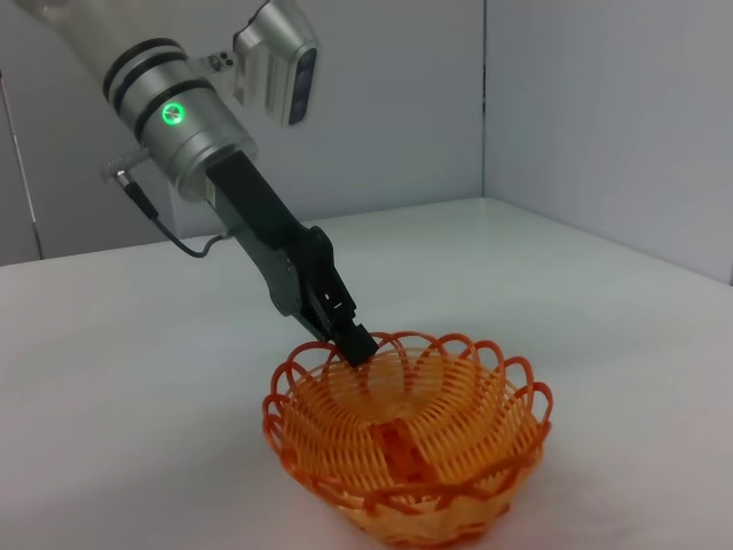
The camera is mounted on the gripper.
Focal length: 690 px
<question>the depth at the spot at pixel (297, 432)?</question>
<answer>340 millimetres</answer>
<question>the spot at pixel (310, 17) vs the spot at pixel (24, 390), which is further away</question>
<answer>the spot at pixel (310, 17)</answer>
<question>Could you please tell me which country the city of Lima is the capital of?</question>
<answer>Peru</answer>
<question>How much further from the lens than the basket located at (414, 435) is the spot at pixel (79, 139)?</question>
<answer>700 millimetres</answer>
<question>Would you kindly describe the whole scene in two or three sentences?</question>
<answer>A robot arm with a silver body and a black gripper extends from the upper left toward an orange woven basket with a looped rim. The basket sits on a plain white surface, with pale grey panels standing behind it. A short black cable is attached to the arm, and a small green light glows on its side.</answer>
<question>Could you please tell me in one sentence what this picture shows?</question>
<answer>A silver and black robot arm is reaching down to the rim of an orange woven basket on a white surface.</answer>
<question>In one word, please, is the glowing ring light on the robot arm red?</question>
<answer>Green</answer>
